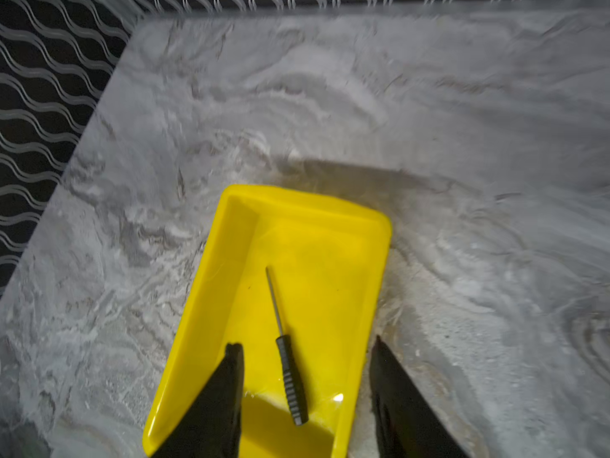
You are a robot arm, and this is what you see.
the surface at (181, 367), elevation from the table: 7 cm.
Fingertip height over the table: 21 cm.
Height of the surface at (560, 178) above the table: 0 cm.
